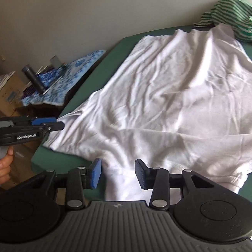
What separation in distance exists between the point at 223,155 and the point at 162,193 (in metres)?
0.148

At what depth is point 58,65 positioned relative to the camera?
77.4 cm

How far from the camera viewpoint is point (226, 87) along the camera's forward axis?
23.1 cm

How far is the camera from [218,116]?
0.666 feet

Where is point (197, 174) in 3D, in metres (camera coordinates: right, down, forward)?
(0.048, 0.032, 0.083)

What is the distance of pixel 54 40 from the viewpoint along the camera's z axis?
32.01 inches

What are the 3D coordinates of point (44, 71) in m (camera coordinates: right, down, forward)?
(-0.643, -0.441, 0.972)

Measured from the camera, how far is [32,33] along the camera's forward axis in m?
0.778

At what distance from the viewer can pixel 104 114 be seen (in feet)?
1.066

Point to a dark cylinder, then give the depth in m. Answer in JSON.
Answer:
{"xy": [33, 79], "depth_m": 0.637}

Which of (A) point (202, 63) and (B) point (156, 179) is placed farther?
(A) point (202, 63)

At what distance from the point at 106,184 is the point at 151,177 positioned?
0.431ft

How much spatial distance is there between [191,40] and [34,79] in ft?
2.499

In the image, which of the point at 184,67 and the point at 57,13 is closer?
the point at 184,67

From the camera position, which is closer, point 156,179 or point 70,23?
point 156,179

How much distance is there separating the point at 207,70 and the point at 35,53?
4.126 feet

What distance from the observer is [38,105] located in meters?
0.649

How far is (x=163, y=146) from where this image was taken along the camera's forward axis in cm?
21.0
